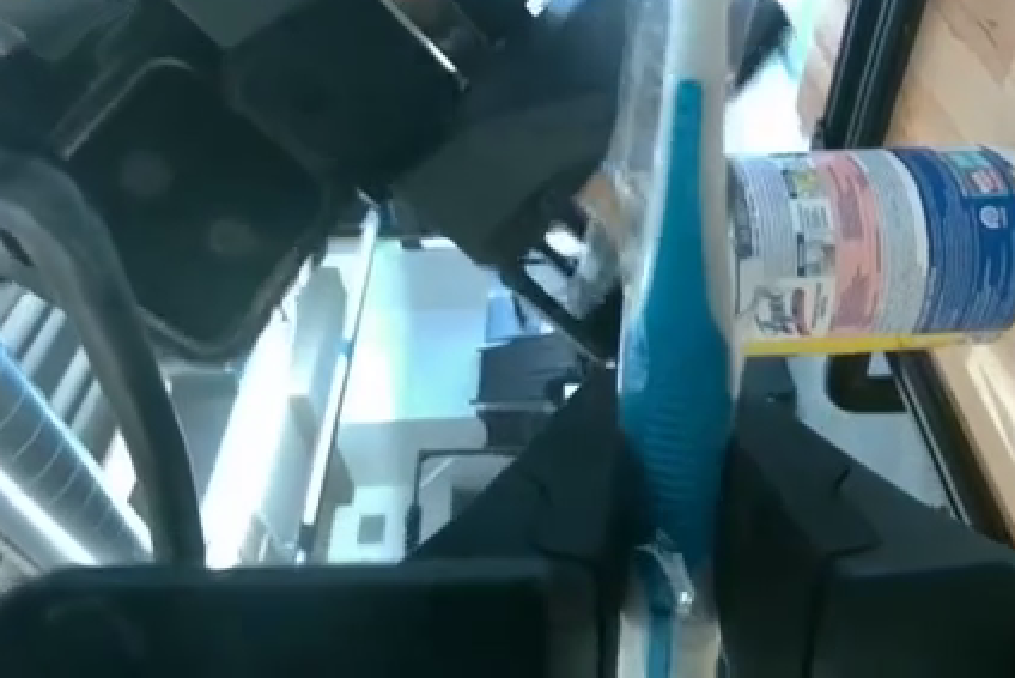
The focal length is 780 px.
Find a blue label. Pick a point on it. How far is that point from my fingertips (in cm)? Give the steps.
Where the fingertips would meet: at (663, 389), depth ≈ 11.0 cm
Blue label: at (965, 178), depth ≈ 37.9 cm
Ahead = object depth − fingertip depth = 37.9 − 11.0 = 26.9 cm
Right of the fingertips ≈ 17.4 cm
Down from the fingertips ≈ -5.6 cm
Total distance = √(ahead² + right² + down²) = √(26.9² + 17.4² + (-5.6)²) = 32.5 cm
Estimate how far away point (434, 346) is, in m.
4.622
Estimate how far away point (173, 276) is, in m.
0.140
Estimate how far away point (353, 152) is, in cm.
14.3
